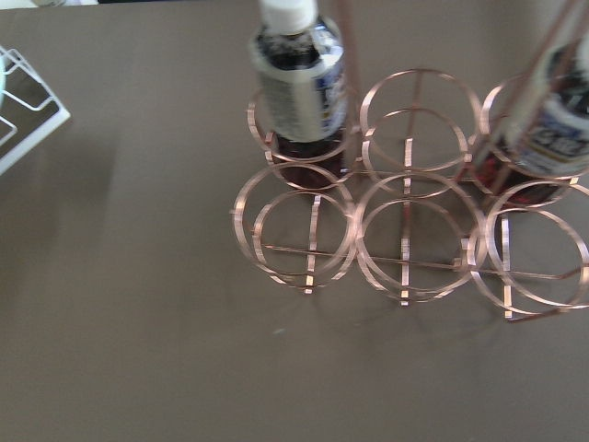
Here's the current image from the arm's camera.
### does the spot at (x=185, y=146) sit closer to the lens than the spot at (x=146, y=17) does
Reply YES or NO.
YES

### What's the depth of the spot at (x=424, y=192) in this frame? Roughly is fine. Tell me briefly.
Roughly 42 centimetres from the viewpoint.

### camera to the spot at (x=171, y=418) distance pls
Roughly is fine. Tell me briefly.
Estimated at 38 centimetres.

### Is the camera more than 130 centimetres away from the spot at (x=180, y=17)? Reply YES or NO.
NO

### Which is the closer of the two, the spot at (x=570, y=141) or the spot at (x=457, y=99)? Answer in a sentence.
The spot at (x=570, y=141) is the nearer one.

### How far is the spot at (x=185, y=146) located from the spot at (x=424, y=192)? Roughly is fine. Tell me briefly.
Estimated: 26 centimetres.

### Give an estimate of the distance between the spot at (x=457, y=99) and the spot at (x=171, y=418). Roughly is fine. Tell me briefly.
About 42 centimetres.

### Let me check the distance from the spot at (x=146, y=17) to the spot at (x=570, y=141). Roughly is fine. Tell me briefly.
Looks like 52 centimetres.

